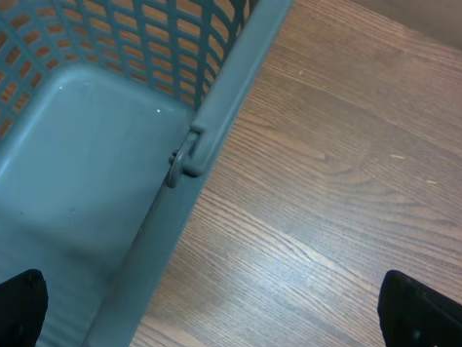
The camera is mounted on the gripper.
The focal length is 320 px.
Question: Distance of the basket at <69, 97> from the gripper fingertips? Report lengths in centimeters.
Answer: About 39.7 centimeters

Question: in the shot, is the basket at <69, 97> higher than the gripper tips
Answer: Yes

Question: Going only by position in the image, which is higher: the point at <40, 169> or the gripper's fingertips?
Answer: The point at <40, 169>

